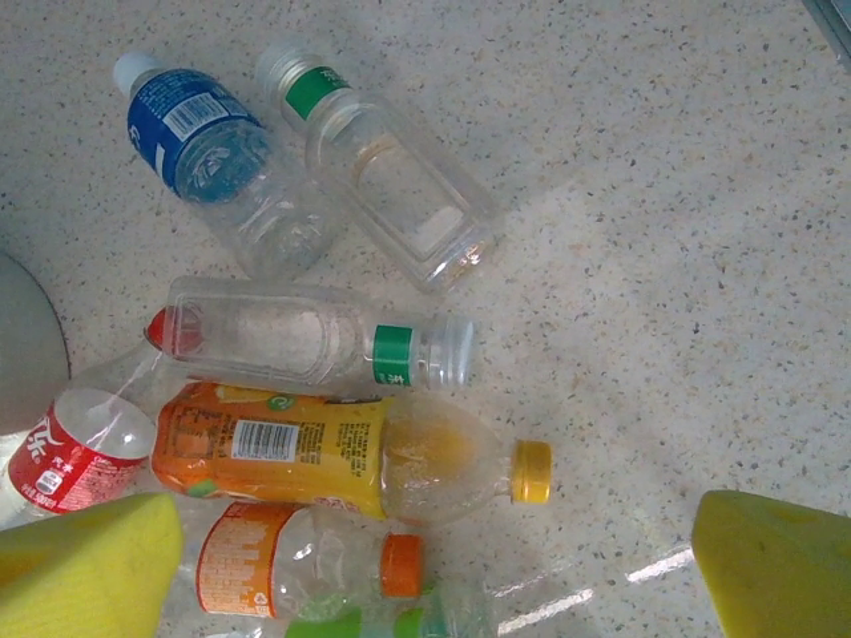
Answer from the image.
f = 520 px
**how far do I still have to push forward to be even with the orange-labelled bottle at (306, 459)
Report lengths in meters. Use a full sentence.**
The fingertips would draw level with the orange-labelled bottle at (306, 459) after a forward move of 0.131 m.

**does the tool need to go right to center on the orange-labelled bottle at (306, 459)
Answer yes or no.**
no

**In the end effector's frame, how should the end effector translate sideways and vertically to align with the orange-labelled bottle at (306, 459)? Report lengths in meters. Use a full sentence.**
The in-plane displacement from the gripper axis to the orange-labelled bottle at (306, 459) amounts to 0.061 m left and 0.100 m down.

